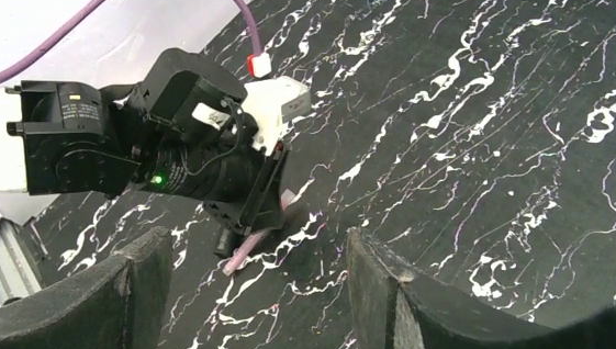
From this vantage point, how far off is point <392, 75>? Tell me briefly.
Close to 61.0 centimeters.

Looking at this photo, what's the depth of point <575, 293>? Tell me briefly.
Roughly 41.0 centimeters.

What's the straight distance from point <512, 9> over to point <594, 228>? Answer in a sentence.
That's roughly 30.1 centimeters.

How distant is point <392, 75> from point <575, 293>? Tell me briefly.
roughly 32.5 centimeters

